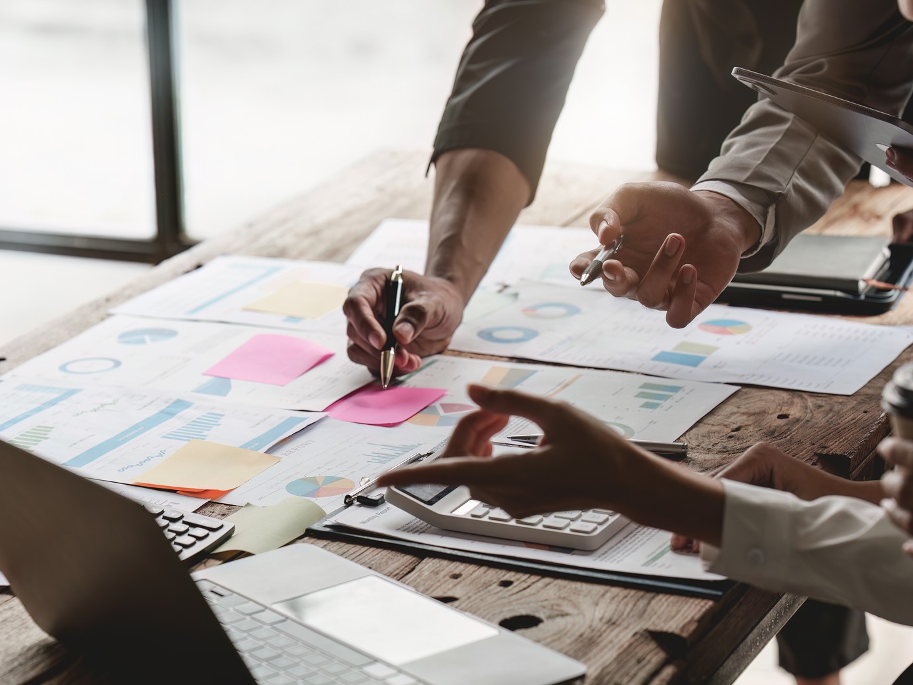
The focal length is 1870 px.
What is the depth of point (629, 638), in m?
0.936
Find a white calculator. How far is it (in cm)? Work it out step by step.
Location: (500, 522)
Opposite edges: (384, 497), (623, 527)
Apparent span = √((623 - 384)² + (527 - 497)²) = 241 px
Actual span ≈ 13.5 cm
Depth = focal length · actual span / apparent span = 1870 · 13.5 / 241 = 104.8 cm
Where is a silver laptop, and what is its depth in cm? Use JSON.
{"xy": [229, 618], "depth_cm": 93.7}
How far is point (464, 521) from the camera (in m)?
1.050
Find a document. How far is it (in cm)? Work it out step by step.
Location: (689, 347)
Opposite edges: (466, 324), (912, 343)
Apparent span = √((912 - 466)² + (343 - 324)²) = 446 px
Actual span ≈ 33.4 cm
Depth = focal length · actual span / apparent span = 1870 · 33.4 / 446 = 140.0 cm
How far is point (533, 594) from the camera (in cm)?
97.8
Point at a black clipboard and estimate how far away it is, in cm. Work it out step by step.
Location: (532, 566)
Opposite edges: (306, 532), (725, 592)
Apparent span = √((725 - 306)² + (592 - 532)²) = 423 px
Actual span ≈ 22.5 cm
Depth = focal length · actual span / apparent span = 1870 · 22.5 / 423 = 99.5 cm
